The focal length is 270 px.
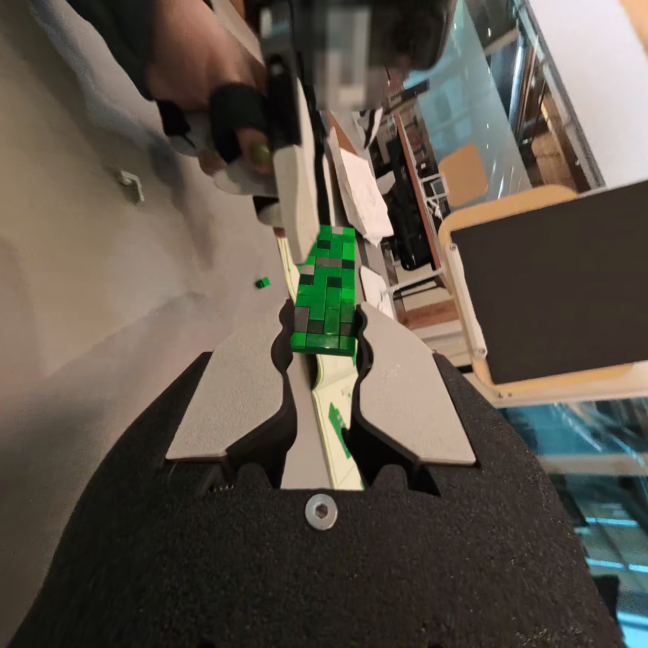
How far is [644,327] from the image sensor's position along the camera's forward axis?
0.43 m

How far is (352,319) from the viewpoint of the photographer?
13.9cm

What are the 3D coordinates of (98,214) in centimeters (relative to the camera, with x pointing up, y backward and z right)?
(6.3, -15.6, -12.9)

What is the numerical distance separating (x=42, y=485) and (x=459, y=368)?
1.68 metres

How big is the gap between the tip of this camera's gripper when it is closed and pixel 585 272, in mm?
544

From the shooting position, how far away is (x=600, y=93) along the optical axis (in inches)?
118.94

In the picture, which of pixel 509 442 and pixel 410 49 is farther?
pixel 410 49

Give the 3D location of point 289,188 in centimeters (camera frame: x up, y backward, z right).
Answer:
(6.9, -13.9, -1.8)

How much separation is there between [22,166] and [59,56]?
84 mm

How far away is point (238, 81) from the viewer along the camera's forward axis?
0.15 metres

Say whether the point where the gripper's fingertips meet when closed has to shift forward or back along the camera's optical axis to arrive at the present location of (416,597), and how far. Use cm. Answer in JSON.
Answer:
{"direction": "back", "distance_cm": 10.3}

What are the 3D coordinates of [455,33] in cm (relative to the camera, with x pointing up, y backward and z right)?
(439.0, -411.4, 198.4)

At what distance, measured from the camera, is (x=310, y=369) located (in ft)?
0.99

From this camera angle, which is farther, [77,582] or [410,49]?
[410,49]

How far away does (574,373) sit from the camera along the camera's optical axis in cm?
44.1

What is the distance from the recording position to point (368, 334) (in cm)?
10.3

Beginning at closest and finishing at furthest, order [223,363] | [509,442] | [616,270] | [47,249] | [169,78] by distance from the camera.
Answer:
[509,442]
[223,363]
[47,249]
[169,78]
[616,270]

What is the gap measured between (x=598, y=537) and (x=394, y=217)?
5688 mm

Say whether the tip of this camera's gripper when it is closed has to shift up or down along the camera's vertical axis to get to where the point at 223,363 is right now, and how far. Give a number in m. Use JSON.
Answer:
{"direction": "down", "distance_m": 0.022}

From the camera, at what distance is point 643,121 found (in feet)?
9.18

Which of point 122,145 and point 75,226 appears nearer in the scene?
point 75,226

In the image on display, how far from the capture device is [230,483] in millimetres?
66

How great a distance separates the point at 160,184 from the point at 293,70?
0.12 m

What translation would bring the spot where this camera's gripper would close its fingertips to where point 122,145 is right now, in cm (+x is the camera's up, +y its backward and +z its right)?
(10.7, -3.5, -13.3)

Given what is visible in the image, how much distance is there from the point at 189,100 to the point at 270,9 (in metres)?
0.07

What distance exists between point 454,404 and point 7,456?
0.541ft

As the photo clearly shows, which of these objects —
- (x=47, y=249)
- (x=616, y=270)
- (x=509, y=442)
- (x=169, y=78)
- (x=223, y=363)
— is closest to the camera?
(x=509, y=442)
